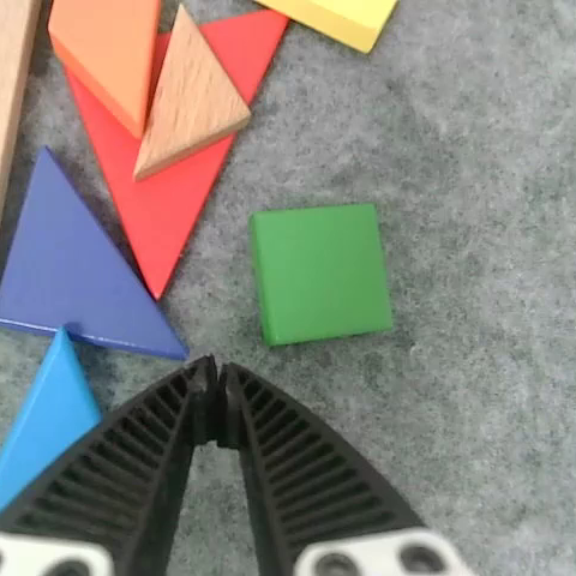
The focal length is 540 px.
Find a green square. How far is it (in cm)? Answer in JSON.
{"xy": [319, 271], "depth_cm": 13.9}
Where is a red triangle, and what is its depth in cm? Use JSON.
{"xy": [165, 198], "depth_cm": 14.0}
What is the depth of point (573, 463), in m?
0.156
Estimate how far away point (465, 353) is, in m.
0.154
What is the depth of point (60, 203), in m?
0.130
